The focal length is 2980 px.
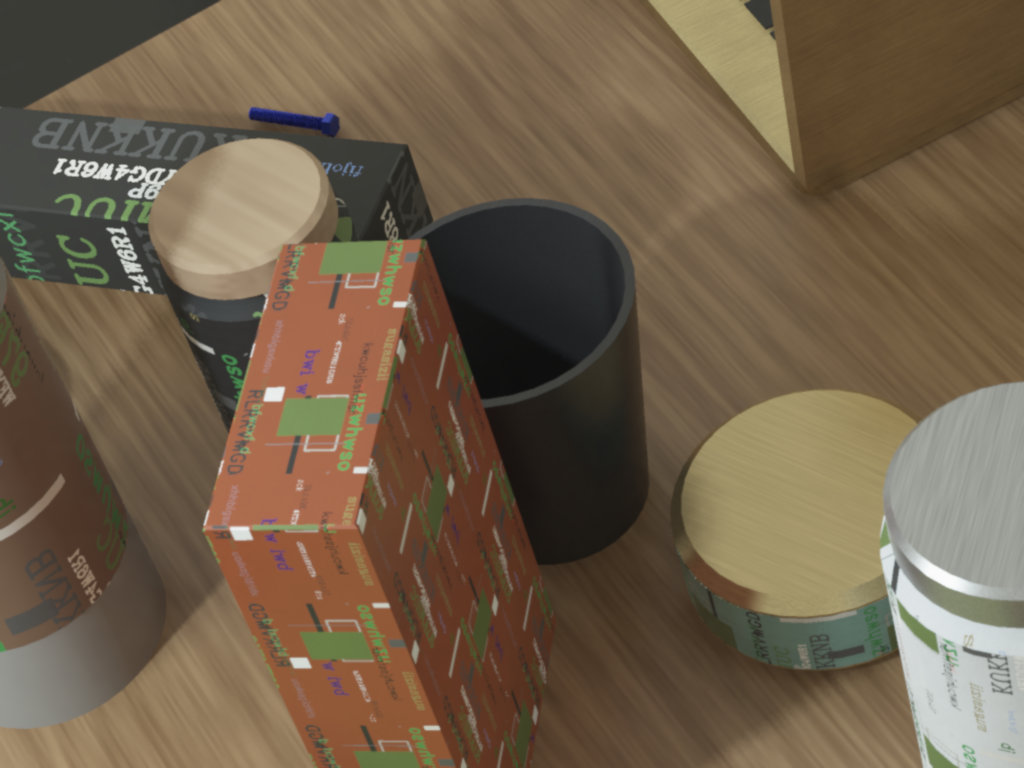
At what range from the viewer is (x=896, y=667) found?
86.8 cm

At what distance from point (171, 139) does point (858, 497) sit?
0.30m

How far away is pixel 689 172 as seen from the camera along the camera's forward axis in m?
1.02

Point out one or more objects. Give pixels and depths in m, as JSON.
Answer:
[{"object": "bolt", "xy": [298, 120], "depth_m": 1.071}, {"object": "can", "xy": [793, 528], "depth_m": 0.864}]

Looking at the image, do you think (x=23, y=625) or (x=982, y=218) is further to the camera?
(x=982, y=218)

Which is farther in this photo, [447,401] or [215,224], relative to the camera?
[215,224]

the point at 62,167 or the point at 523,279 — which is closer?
the point at 523,279

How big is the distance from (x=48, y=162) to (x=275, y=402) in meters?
0.31

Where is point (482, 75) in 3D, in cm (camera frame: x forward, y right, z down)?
(107.4, -1.1, -11.1)

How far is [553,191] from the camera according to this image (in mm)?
1027

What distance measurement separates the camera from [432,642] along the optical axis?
0.78 metres

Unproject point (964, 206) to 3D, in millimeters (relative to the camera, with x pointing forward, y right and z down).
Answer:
(981, 149, -58)

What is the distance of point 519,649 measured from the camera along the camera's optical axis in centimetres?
86.2

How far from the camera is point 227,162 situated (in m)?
0.89

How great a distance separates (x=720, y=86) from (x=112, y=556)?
27.9 cm

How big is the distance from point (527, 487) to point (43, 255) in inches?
9.54

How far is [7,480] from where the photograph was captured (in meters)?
0.85

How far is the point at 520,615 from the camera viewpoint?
2.836 feet
